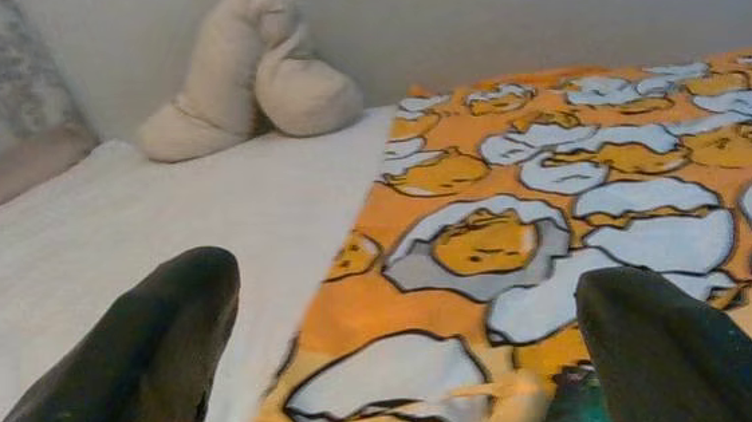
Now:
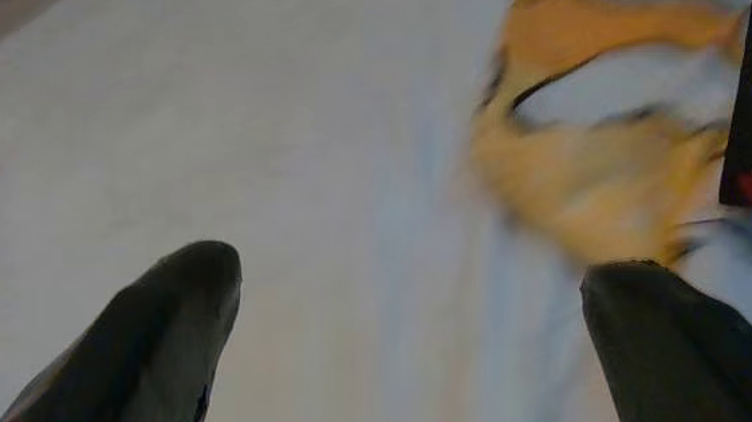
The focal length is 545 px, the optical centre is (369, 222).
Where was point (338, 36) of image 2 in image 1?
hidden
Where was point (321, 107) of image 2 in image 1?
hidden
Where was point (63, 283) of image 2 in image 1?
out of view
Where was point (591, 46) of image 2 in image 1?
[369, 332]
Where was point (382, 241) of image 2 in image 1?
out of view
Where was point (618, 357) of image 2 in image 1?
on the gripper
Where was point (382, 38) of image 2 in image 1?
hidden
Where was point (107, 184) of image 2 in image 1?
out of view
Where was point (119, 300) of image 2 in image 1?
on the gripper
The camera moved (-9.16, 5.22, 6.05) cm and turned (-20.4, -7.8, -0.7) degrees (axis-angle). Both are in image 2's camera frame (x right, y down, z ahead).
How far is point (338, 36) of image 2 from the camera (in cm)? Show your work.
Same point in image 1: hidden, so can't triangulate
Depth ≈ 51.5 cm
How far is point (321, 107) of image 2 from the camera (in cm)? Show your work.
Same point in image 1: hidden, so can't triangulate
Depth ≈ 43.2 cm
